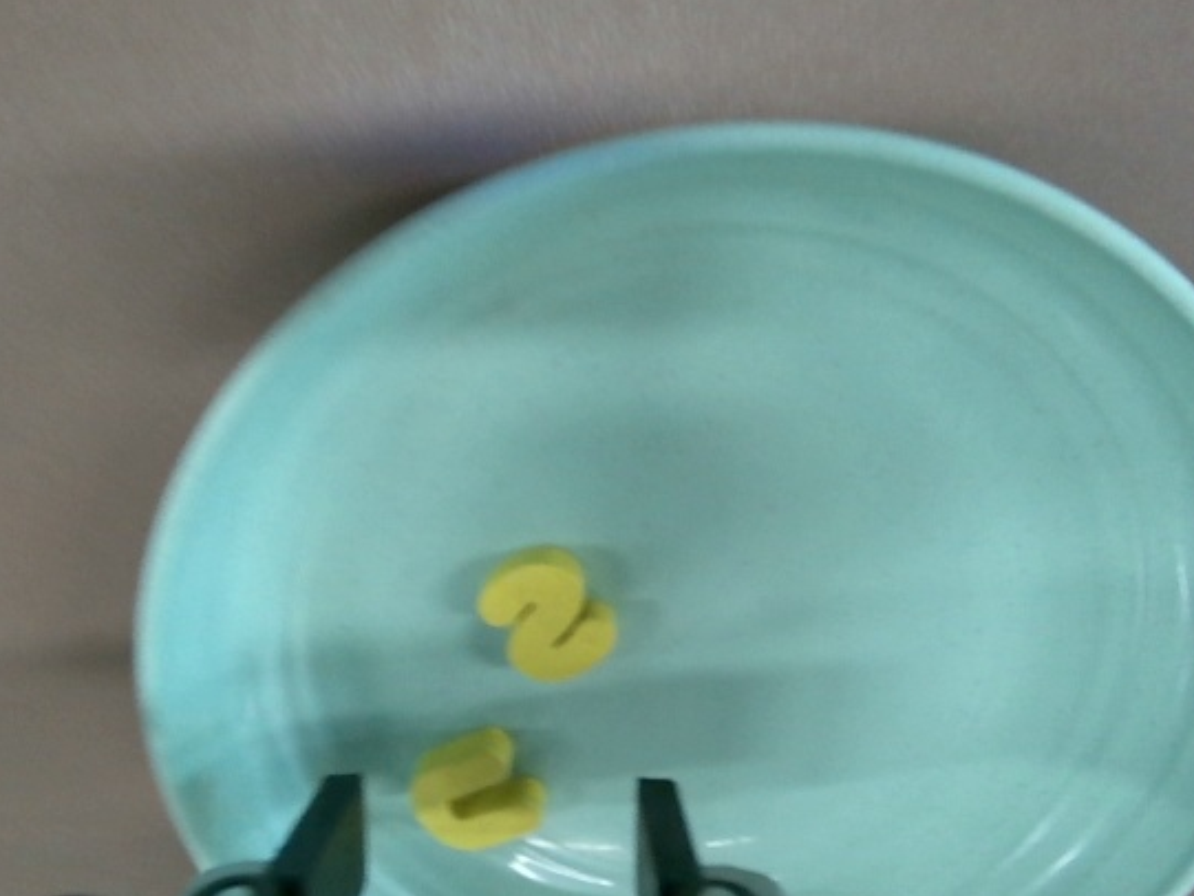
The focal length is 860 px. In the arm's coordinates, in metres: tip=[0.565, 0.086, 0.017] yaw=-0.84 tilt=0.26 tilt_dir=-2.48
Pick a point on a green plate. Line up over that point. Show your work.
Green plate: at (910, 424)
Where the gripper would land: (509, 790)
Gap right in the picture ≈ 0.072 m
Gap up in the picture ≈ 0.076 m
Picture right, in the arm's axes = (cos(yaw), sin(yaw)) = (cos(-0.84), sin(-0.84)) = (0.667, -0.745)
Picture up, in the arm's axes = (-sin(yaw), cos(yaw)) = (0.745, 0.667)
Move = gap right × picture right + gap up × picture up = 0.072 × (0.667, -0.745) + 0.076 × (0.745, 0.667) = (0.105, -0.003) m
Target = tip + move = (0.565, 0.086) + (0.105, -0.003) = (0.670, 0.083) m
Distance to move = √(0.105² + (-0.003)²) = 0.105 m
Lined up already (within 0.02 m)? 0.105 ≥ 0.02, so no
